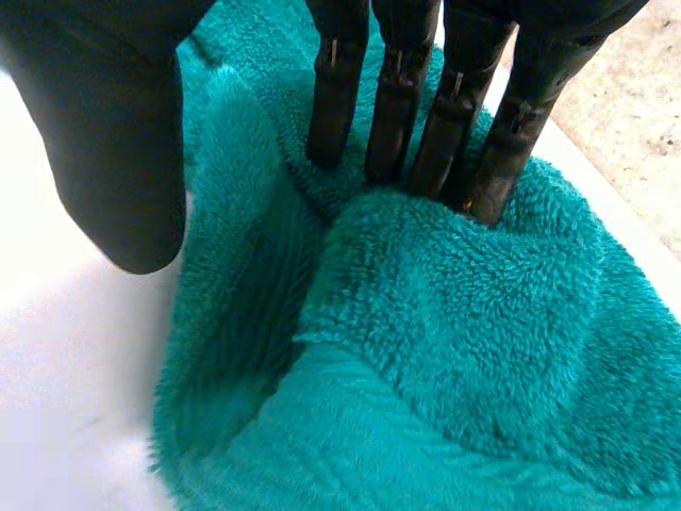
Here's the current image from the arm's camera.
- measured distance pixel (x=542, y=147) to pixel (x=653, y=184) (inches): 7.9
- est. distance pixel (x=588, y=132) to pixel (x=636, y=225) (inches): 5.5
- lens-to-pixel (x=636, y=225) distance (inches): 19.8
